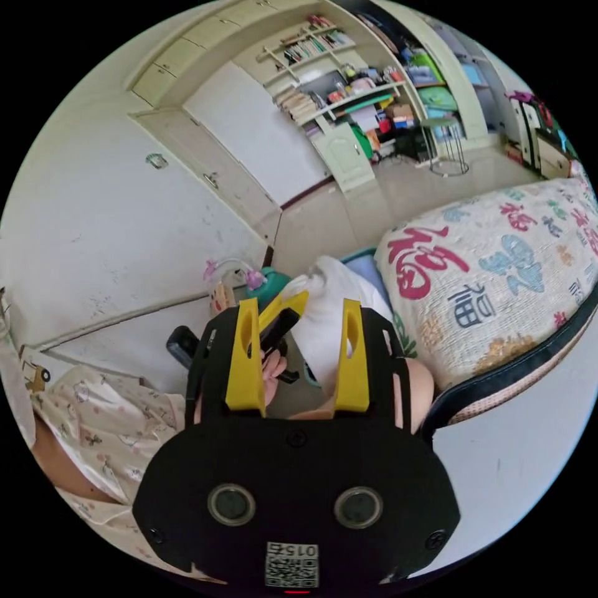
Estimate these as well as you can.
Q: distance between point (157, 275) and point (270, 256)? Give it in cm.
158
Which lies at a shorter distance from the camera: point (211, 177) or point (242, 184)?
point (211, 177)
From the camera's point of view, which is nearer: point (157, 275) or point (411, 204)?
point (157, 275)
